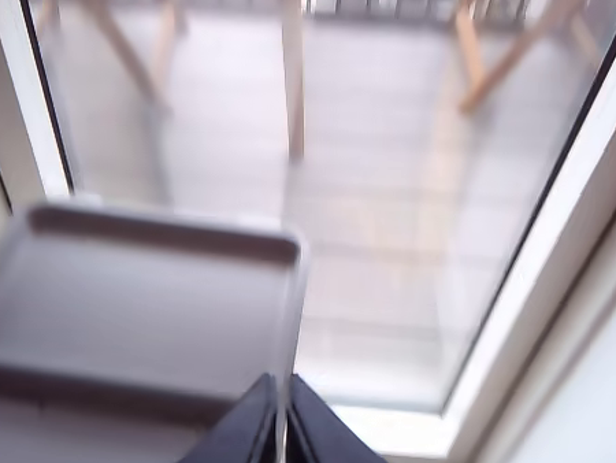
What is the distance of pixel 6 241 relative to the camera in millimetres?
492

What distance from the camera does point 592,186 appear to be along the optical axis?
63.5 cm

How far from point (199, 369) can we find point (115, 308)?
8.4cm

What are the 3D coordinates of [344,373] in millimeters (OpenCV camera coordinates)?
(60, 237, 1034)

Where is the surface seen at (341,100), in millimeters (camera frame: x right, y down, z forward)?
(34, -134, 648)

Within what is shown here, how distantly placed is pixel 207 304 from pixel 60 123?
317mm

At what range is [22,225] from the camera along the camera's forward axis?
19.85 inches

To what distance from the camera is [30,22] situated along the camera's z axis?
0.57 m

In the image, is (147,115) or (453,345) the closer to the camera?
(147,115)

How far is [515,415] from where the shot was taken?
881mm

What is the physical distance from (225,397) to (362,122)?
0.36 meters

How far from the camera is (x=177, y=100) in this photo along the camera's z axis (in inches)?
25.44

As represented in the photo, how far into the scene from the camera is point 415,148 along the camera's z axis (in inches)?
27.39

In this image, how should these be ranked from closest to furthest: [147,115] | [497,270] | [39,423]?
[39,423] → [147,115] → [497,270]

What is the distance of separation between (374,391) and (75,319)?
2.322 feet

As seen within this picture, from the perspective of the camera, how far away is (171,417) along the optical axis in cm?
41.1

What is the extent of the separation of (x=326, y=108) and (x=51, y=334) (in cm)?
36.1

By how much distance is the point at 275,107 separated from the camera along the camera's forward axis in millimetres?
654

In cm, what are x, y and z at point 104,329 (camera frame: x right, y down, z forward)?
(-14.9, 7.2, 44.6)

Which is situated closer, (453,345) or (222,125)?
(222,125)

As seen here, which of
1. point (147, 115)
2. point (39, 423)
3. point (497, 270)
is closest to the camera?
point (39, 423)

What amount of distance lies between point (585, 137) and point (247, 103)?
0.34m

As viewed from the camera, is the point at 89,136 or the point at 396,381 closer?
the point at 89,136
